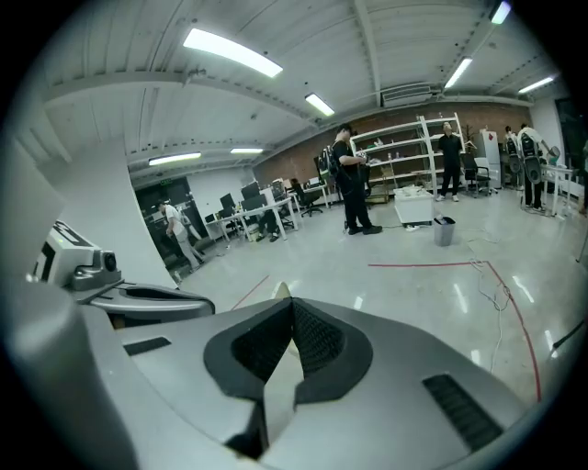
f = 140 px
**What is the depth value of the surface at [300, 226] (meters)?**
The camera is 3.294 m from the surface at [300, 226].

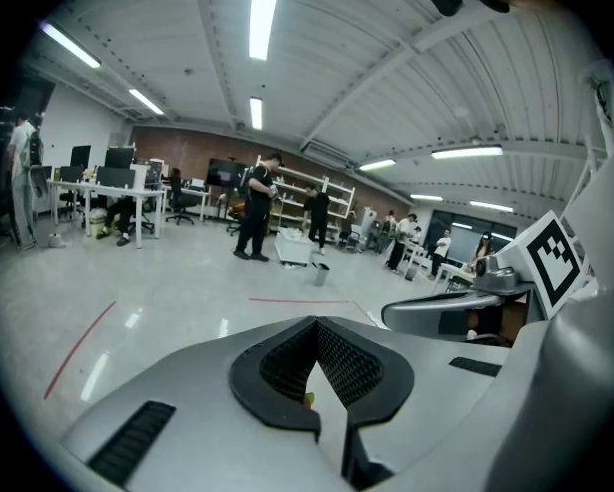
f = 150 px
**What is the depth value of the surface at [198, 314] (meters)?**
The camera is 0.959 m from the surface at [198, 314].

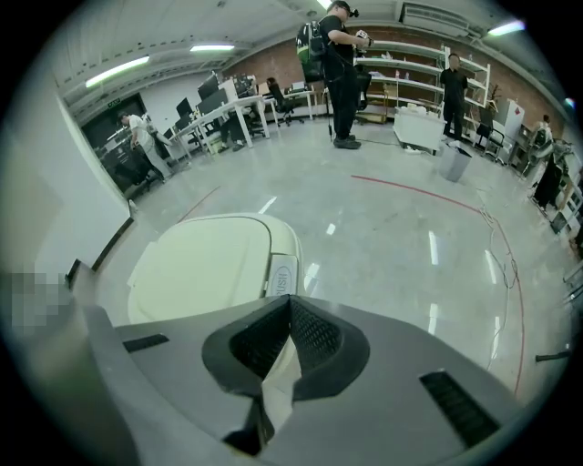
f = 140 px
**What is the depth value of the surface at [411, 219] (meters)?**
The camera is 0.570 m from the surface at [411, 219].

